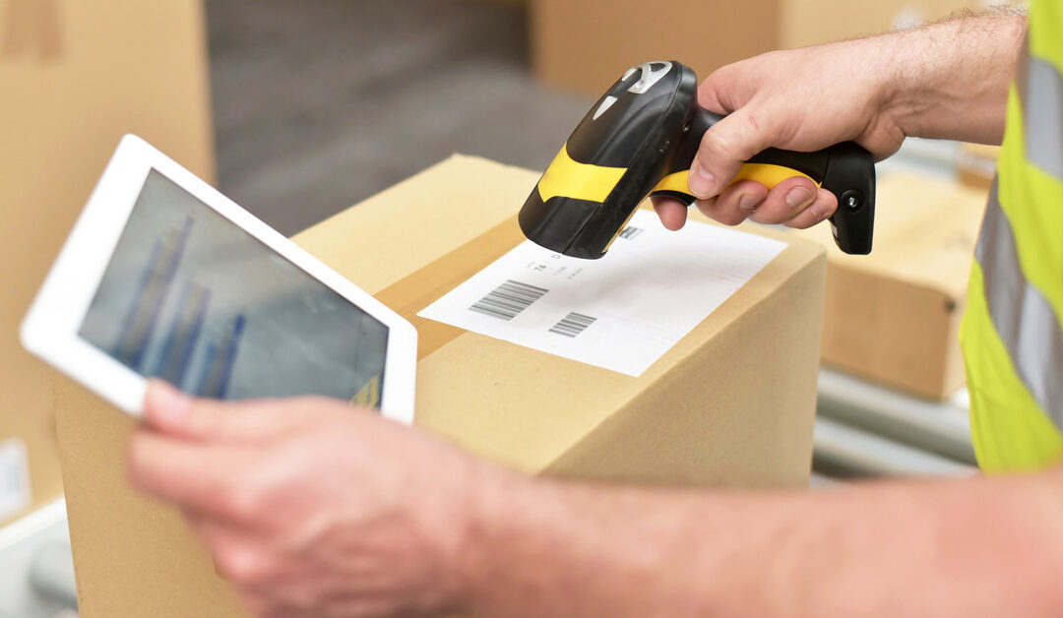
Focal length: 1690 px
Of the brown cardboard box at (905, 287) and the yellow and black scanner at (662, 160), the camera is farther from the brown cardboard box.
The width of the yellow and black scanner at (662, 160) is 2.9 inches.
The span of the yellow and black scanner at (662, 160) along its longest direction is 7.1 inches.
